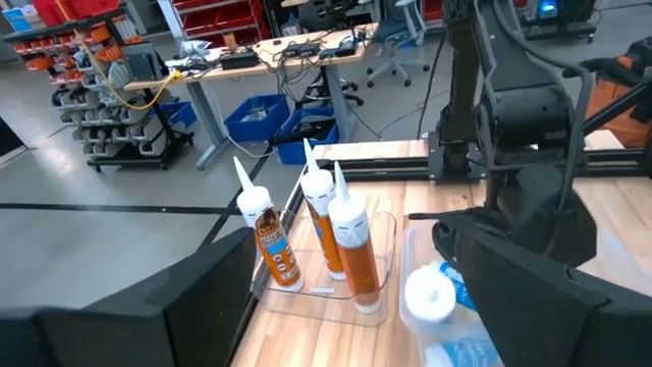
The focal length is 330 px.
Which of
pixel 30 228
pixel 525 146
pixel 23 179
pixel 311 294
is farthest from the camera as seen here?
pixel 23 179

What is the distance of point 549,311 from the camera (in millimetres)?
69

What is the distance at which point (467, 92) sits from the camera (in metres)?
0.589

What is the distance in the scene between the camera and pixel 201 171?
2.876m

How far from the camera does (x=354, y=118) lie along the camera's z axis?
2965 millimetres

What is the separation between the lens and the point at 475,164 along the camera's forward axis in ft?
2.474

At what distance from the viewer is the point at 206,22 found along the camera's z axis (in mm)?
4881

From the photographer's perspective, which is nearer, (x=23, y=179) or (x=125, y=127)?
(x=125, y=127)

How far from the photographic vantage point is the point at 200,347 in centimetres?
7.0

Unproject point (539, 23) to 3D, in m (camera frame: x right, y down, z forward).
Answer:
(2.394, -1.849, 3.704)

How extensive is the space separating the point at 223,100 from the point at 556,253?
3.845m

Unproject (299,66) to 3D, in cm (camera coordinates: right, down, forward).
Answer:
(-18.7, -75.5, 207.2)

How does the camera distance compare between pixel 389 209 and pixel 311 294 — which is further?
pixel 389 209

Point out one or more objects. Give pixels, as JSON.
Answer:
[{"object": "clear holder", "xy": [305, 291]}]

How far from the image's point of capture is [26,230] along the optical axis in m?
2.626

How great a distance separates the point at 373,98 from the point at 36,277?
120.61 inches

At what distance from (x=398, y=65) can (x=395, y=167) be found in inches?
117.12
